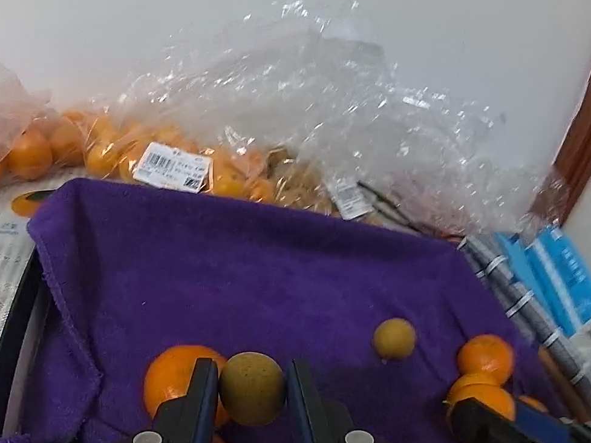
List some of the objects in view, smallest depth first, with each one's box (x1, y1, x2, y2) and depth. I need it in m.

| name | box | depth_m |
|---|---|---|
| orange fruit | [143, 345, 229, 428] | 0.141 |
| orange fruit | [457, 334, 515, 385] | 0.210 |
| orange fruit | [8, 128, 53, 180] | 0.253 |
| orange fruit | [27, 114, 62, 138] | 0.275 |
| orange fruit | [48, 121, 83, 166] | 0.283 |
| orange fruit | [85, 143, 119, 179] | 0.284 |
| orange fruit | [117, 139, 149, 183] | 0.286 |
| orange fruit | [209, 169, 246, 199] | 0.287 |
| orange fruit | [247, 177, 275, 203] | 0.303 |
| orange fruit | [232, 147, 267, 180] | 0.312 |
| clear plastic bag | [87, 2, 549, 232] | 0.340 |

